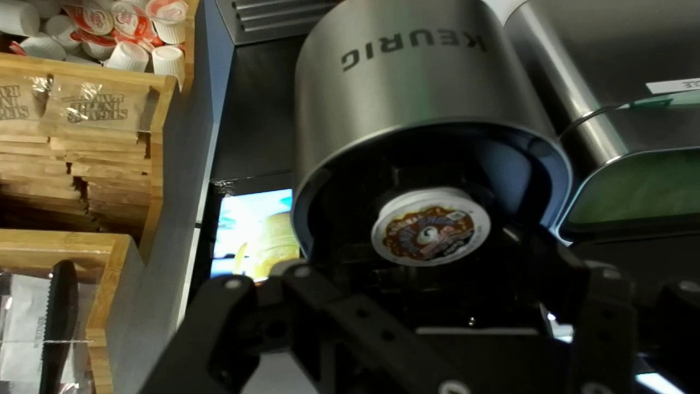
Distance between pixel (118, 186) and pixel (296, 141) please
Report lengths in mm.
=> roughly 224 millimetres
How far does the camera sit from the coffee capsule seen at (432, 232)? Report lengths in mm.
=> roughly 170 millimetres
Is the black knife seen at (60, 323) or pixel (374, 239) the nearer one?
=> pixel (374, 239)
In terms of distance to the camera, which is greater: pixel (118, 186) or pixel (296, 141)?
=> pixel (118, 186)
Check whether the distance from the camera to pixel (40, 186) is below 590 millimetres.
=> yep
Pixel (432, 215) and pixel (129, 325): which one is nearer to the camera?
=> pixel (432, 215)
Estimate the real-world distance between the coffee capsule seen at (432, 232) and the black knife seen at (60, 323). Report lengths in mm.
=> roughly 197 millimetres
